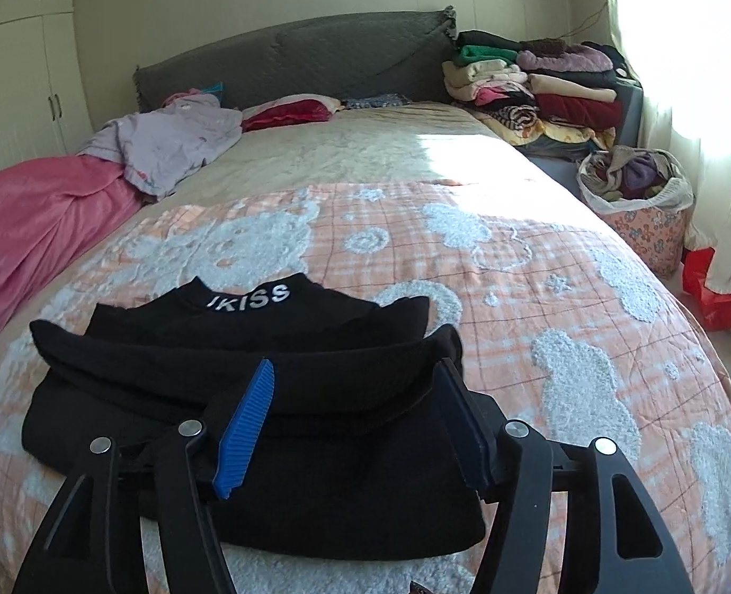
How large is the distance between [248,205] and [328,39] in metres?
1.610

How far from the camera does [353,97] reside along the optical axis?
1.632 metres

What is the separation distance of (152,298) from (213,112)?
1.361 meters

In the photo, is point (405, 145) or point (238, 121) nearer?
point (405, 145)

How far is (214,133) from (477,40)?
4.426 ft

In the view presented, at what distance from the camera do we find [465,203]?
1.663ft

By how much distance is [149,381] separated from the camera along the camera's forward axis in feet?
0.696

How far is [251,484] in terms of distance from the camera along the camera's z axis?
0.178 meters

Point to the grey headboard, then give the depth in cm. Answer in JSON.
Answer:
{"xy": [303, 58], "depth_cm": 152.0}

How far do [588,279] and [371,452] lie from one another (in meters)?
0.320

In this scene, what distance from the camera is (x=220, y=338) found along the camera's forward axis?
29.0 cm

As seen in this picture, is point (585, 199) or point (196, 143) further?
point (585, 199)

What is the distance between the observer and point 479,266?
0.367m

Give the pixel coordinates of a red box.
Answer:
[723, 314]

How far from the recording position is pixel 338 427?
0.642 ft

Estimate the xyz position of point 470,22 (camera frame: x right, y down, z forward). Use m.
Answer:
(0.719, -1.788, 1.484)

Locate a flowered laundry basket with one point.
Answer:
(637, 206)

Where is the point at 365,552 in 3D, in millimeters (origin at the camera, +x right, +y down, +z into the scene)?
(2, 147, 145)

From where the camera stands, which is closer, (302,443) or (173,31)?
(302,443)

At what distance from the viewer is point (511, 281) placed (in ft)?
1.118
